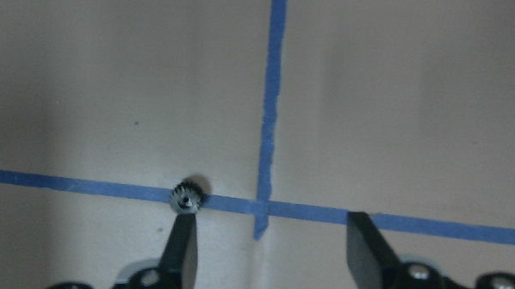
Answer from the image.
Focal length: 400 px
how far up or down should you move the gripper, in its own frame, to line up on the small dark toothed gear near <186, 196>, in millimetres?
Go 27 mm down.
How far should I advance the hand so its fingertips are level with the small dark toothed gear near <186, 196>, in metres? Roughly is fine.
0.11 m along the approach axis.
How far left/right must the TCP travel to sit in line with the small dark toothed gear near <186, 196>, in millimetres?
Probably 49 mm to the left.
